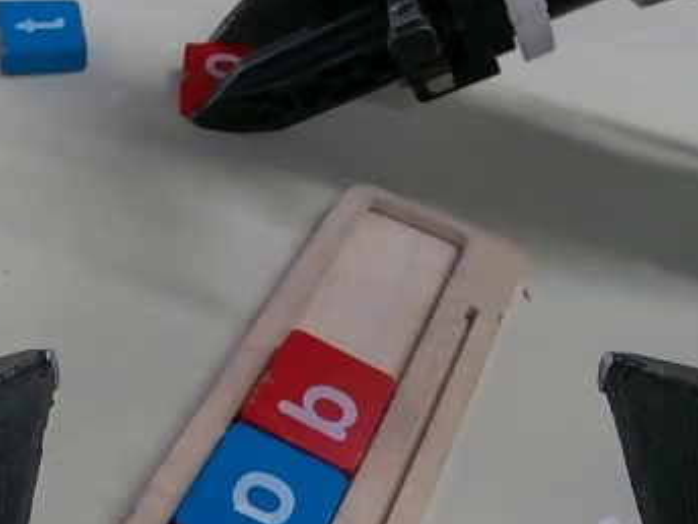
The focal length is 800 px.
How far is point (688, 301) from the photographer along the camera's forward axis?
0.256 metres

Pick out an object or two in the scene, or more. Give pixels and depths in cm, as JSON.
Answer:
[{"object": "wooden tray", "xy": [325, 502], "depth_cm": 18.2}]

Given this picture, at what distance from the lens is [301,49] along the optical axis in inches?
9.92

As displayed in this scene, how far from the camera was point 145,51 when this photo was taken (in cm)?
28.2

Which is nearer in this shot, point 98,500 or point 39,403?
point 39,403

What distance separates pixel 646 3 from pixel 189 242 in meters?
0.150

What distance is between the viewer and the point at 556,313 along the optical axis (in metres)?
0.242

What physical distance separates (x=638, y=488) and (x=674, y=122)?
244 mm

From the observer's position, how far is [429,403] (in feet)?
0.689

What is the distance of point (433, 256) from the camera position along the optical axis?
0.243 metres

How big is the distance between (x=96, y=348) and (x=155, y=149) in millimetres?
77

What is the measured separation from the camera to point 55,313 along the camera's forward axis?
0.212 metres

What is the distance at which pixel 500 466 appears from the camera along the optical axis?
0.206m

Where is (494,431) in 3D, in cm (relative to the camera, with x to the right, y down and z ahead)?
(3.7, 4.4, 21.2)

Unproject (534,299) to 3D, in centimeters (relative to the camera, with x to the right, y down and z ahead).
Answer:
(5.4, 1.1, 24.4)

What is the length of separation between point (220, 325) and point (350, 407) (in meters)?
0.045

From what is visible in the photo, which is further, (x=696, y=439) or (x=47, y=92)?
(x=47, y=92)

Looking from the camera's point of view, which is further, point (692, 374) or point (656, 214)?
point (656, 214)
